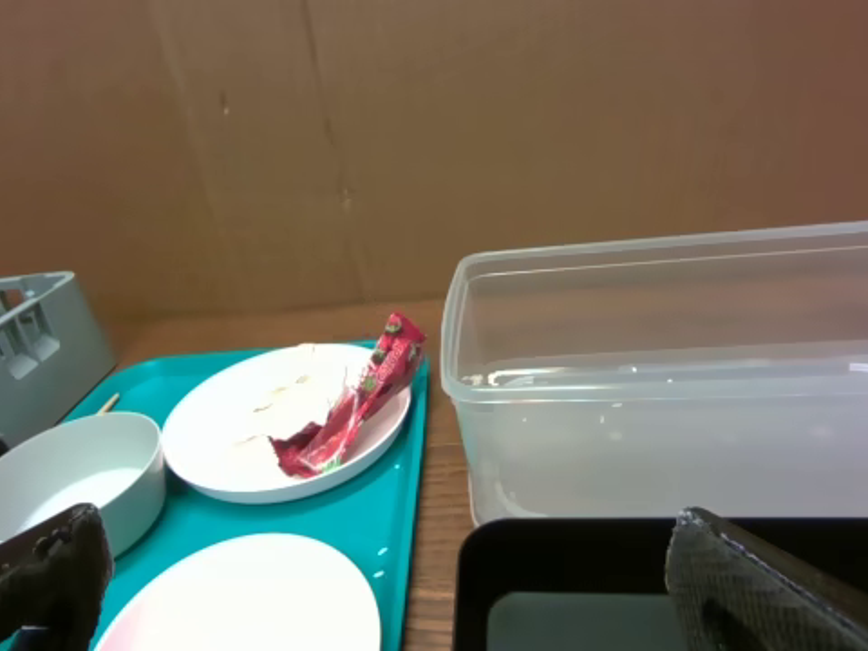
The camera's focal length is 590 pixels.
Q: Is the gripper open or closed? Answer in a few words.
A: It is open.
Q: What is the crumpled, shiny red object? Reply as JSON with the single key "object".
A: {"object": "wrapper"}
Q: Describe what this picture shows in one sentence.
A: A gripper's two fingers reach over a table holding a teal tray with white dishes and a red wrapper, next to a clear plastic bin, a black container and a grey slotted basket.
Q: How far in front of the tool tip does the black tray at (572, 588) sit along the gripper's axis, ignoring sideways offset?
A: about 0.136 m
